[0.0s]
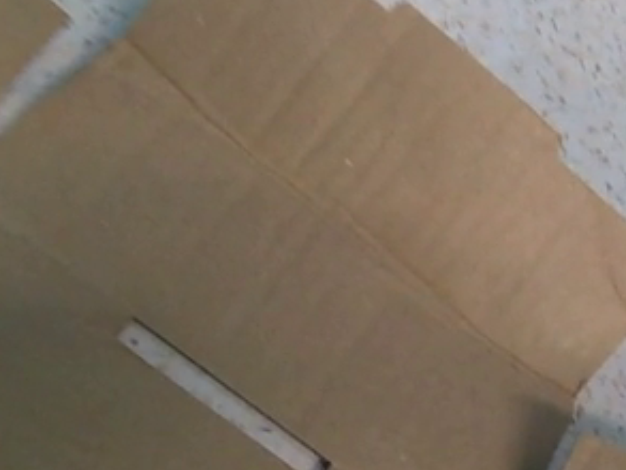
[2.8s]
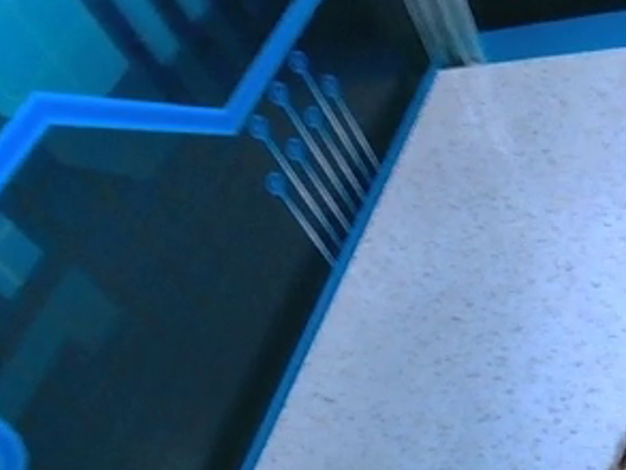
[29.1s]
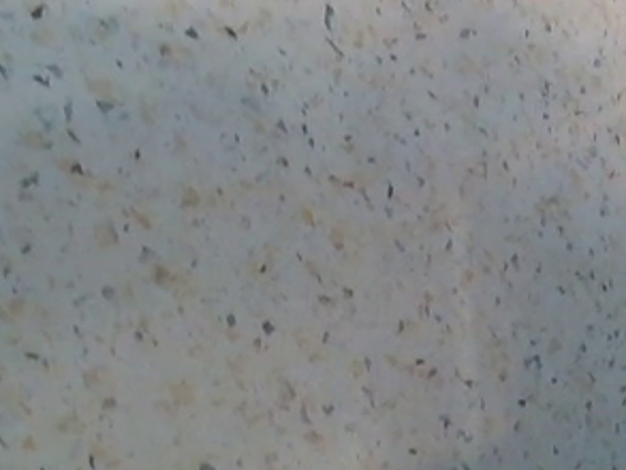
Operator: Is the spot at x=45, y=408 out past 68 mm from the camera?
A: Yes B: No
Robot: A
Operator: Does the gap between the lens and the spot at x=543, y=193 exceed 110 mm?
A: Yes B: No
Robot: A
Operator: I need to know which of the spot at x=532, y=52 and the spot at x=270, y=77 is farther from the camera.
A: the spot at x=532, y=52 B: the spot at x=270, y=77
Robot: A
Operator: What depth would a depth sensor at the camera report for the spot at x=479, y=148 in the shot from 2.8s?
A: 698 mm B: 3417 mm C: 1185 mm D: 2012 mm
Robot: A
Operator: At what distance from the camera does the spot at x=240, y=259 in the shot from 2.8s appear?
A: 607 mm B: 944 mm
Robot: A
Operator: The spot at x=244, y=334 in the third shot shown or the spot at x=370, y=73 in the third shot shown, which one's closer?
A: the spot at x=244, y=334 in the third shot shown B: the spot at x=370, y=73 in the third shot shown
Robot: A
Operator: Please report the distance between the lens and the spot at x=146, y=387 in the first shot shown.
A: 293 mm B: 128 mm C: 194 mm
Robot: C
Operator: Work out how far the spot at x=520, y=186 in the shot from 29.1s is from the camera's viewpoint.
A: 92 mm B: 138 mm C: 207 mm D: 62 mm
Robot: C
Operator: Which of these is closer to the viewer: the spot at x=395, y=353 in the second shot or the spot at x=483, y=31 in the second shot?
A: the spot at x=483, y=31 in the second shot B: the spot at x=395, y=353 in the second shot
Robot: B
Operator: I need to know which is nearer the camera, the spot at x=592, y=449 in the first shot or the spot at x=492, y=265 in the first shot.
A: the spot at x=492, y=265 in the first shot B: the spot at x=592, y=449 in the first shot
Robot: B
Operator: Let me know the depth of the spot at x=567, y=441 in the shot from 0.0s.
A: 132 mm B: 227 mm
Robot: B
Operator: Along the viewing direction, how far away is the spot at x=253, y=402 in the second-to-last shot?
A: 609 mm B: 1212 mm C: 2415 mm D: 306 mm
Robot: A
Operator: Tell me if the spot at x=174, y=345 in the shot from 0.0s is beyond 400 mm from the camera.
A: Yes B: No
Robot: B
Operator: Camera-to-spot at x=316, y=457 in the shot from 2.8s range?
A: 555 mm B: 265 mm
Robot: A
